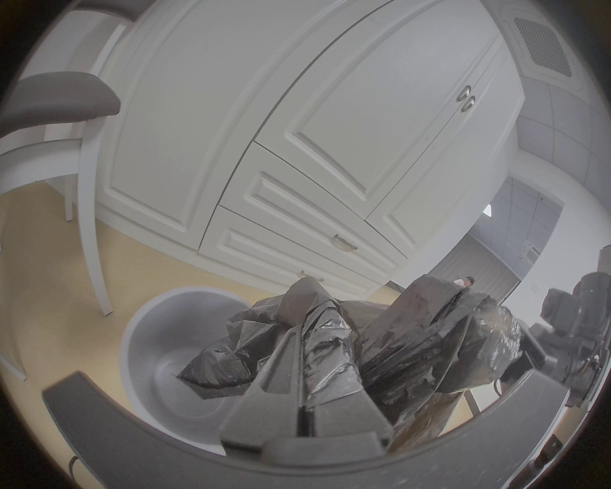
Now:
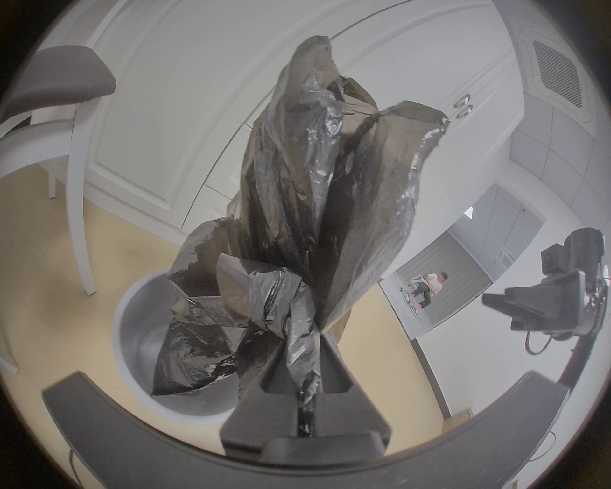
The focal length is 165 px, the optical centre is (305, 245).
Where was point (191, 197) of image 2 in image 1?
[206, 218]
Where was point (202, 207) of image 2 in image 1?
[217, 227]
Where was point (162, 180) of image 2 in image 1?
[177, 202]
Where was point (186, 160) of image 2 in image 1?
[199, 182]
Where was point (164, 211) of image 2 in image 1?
[180, 233]
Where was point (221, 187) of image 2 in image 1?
[236, 207]
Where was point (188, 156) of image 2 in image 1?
[200, 177]
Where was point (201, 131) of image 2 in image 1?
[212, 151]
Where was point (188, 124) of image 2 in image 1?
[198, 146]
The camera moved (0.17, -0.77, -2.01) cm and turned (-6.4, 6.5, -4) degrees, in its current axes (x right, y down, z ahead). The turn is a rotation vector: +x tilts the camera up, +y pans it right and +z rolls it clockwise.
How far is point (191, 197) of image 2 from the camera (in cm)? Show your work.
In image 1: (206, 218)
Lens distortion: too large to triangulate
Depth: about 38.7 cm
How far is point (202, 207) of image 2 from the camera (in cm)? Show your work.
In image 1: (217, 227)
Lens distortion: too large to triangulate
Depth: about 41.5 cm
